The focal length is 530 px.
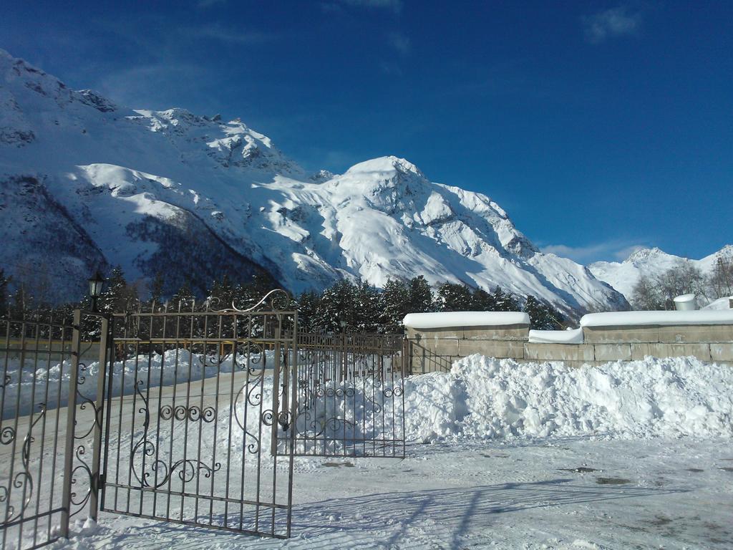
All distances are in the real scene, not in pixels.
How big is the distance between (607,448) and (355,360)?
622cm

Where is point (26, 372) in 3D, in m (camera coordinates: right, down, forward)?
(-11.57, 3.30, 17.89)

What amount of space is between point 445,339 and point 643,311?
546 cm

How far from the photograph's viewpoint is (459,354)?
51.8ft

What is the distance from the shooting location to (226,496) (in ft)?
16.9

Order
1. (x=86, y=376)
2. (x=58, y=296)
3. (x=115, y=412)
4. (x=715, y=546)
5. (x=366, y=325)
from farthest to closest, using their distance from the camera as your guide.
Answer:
1. (x=58, y=296)
2. (x=366, y=325)
3. (x=86, y=376)
4. (x=115, y=412)
5. (x=715, y=546)

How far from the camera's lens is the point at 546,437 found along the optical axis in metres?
10.3

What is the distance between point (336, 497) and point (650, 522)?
3.51 m

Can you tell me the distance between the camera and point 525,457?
28.3ft

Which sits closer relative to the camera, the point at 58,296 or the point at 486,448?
the point at 486,448

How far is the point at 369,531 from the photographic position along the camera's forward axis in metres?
5.07

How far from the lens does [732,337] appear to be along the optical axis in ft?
40.8

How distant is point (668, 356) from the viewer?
13.0 metres

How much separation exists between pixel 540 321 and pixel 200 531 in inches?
2093

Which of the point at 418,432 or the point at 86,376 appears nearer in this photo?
the point at 418,432

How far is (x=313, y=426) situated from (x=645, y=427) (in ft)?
21.8

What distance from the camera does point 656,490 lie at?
21.8ft

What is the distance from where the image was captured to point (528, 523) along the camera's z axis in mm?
5352

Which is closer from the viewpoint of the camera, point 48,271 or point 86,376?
point 86,376

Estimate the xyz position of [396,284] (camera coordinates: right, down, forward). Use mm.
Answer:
(3056, 971, 52750)

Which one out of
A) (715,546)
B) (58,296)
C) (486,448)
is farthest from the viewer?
(58,296)

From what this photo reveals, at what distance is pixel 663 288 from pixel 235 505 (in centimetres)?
8133

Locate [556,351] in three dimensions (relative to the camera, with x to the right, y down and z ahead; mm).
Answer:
(5138, 2061, 14195)
